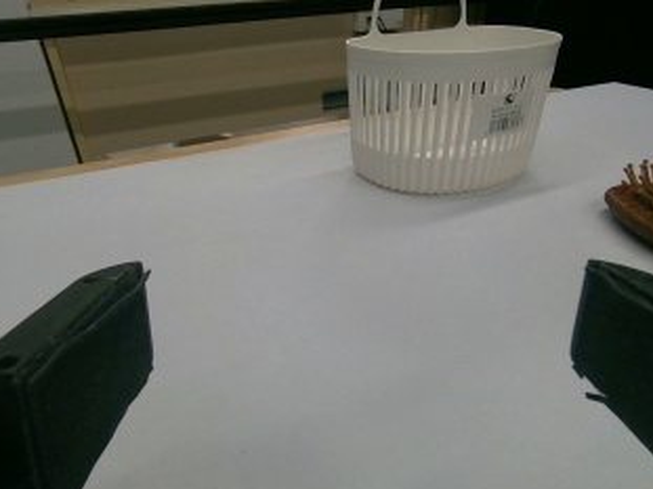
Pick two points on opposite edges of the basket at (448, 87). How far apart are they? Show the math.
Real size ≈ 14.3 cm
Edge pixels: (350, 74), (539, 123)
Apparent size = √((539 − 350)² + (123 − 74)²) = 195 px
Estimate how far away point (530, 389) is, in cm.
18.2
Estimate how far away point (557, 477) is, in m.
0.150
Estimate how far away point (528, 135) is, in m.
0.336
